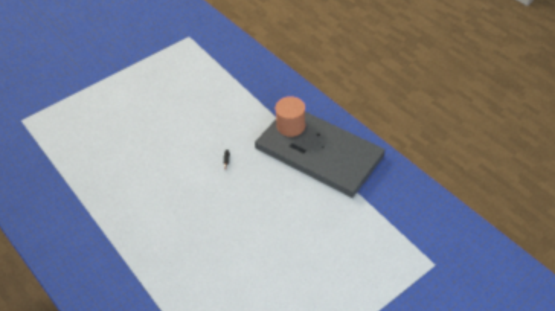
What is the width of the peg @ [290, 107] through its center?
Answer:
Approx. 4.9 centimeters.
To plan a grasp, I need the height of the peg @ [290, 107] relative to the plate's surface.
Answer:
Approx. 4.5 centimeters.
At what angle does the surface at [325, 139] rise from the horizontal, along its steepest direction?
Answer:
Approx. 0 deg.
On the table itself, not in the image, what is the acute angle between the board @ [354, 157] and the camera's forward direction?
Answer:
Approx. 52 deg.
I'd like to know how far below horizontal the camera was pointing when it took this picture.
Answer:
Approx. 50 deg.
